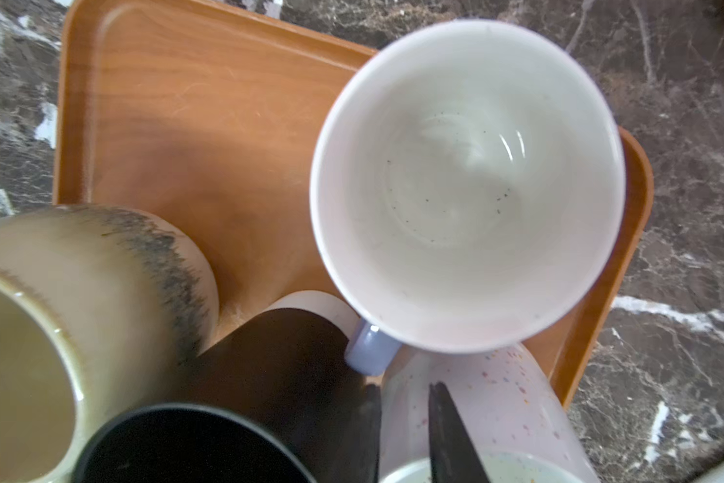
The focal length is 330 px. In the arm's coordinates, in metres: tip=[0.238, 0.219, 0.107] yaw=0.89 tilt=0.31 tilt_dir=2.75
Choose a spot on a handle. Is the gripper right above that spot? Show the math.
Handle: pixel (371, 347)
Spot straight below the gripper: (404, 357)
Error right in the image ≈ -0.013 m
Error up in the image ≈ 0.003 m
Image right, in the arm's axes = (cos(yaw), sin(yaw)) = (cos(0.89), sin(0.89)) = (0.629, 0.777)
Image up, in the arm's axes = (-sin(yaw), cos(yaw)) = (-0.777, 0.629)
Move = error right * image right + error up * image up = -0.013 * (0.629, 0.777) + 0.003 * (-0.777, 0.629) = (-0.011, -0.008) m
New position = tip + move = (0.238, 0.219) + (-0.011, -0.008) = (0.227, 0.211) m
Length of the move = sqrt((-0.011)^2 + (-0.008)^2) = 0.014 m
Lined up (within 0.02 m)? 0.014 < 0.02, so yes
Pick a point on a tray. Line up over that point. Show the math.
Tray: pixel (199, 89)
Spot straight below the gripper: (404, 357)
Error right in the image ≈ -0.118 m
Error up in the image ≈ 0.099 m
Image right, in the arm's axes = (cos(yaw), sin(yaw)) = (cos(0.89), sin(0.89)) = (0.629, 0.777)
Image up, in the arm's axes = (-sin(yaw), cos(yaw)) = (-0.777, 0.629)
Move = error right * image right + error up * image up = -0.118 * (0.629, 0.777) + 0.099 * (-0.777, 0.629) = (-0.151, -0.029) m
New position = tip + move = (0.238, 0.219) + (-0.151, -0.029) = (0.087, 0.190) m
Length of the move = sqrt((-0.151)^2 + (-0.029)^2) = 0.154 m
Lined up already (within 0.02 m)? 0.154 >= 0.02, so no
